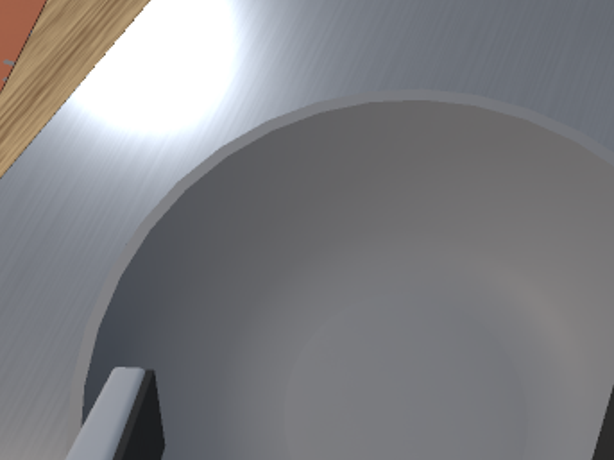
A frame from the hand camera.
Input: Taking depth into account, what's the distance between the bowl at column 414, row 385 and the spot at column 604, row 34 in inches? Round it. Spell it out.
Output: Five inches
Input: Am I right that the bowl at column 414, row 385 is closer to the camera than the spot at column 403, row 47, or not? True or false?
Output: True
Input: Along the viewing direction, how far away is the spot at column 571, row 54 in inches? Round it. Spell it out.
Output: Nine inches
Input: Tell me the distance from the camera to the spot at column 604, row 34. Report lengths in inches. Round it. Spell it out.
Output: Nine inches
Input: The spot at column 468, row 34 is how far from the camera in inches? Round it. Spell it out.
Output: Nine inches
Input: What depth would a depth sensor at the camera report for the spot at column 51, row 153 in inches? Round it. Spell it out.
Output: Nine inches
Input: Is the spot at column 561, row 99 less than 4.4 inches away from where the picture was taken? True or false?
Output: False
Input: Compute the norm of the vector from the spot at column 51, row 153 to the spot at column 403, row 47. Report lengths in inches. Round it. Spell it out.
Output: Five inches
